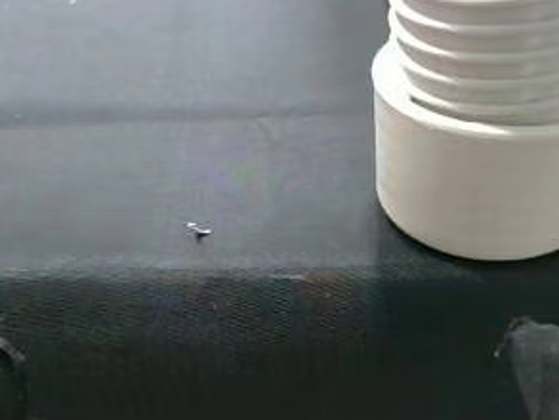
Tell me how far into the scene the surface at [418, 380] sits, measured from the camera.
1. 386 millimetres
2. 751 millimetres
3. 199 millimetres
4. 1459 millimetres
Answer: 3. 199 millimetres
How far is it from the surface at [235, 193] over to the surface at [304, 69]?
1. 40 millimetres
2. 135 millimetres
3. 73 millimetres
4. 249 millimetres
Answer: 3. 73 millimetres
Less than 780 millimetres from the camera: is that where the surface at [283, 14] is?
1. No
2. Yes
Answer: 2. Yes
